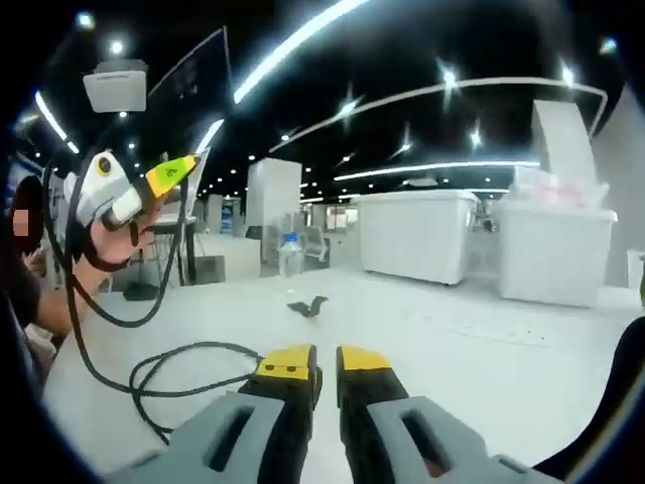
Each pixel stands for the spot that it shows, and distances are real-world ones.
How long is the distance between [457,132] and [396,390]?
4263 millimetres

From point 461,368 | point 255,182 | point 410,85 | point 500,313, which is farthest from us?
point 255,182

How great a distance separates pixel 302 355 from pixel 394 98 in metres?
3.070

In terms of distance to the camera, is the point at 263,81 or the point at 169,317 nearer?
the point at 169,317

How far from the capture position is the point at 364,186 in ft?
16.956

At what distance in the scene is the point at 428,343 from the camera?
0.264 m

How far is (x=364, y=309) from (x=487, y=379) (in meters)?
0.283

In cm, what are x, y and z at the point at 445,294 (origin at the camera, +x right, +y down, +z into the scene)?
(29.5, 13.6, 49.0)

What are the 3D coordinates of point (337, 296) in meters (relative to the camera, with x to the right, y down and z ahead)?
(0.011, 0.127, 0.492)

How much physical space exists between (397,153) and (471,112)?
2179 mm

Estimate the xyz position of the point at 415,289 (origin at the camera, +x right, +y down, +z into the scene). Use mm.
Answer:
(230, 130, 550)

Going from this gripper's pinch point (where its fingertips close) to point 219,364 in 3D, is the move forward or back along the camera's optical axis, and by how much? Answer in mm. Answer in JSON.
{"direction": "forward", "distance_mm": 66}

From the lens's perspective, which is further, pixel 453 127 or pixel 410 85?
pixel 453 127

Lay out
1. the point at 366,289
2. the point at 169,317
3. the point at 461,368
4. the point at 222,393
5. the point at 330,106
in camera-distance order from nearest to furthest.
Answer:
the point at 222,393 < the point at 461,368 < the point at 169,317 < the point at 366,289 < the point at 330,106

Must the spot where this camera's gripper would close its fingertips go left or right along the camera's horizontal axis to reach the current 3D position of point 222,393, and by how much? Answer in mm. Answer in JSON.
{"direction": "left", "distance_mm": 118}

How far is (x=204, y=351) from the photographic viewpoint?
21.2cm

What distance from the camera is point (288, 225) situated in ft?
13.904

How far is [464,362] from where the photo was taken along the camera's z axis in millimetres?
203

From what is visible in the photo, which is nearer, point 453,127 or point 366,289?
point 366,289

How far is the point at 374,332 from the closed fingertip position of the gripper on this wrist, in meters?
0.209

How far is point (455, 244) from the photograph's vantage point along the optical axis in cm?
53.4

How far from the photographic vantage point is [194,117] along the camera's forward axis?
550mm

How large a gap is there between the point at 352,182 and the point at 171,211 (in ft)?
16.264

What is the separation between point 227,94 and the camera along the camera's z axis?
1.590 ft

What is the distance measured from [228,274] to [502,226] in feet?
6.712

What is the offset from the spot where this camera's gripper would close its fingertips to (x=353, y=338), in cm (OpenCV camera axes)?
(1.9, 8.5, 16.4)

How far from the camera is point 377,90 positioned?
2404 millimetres
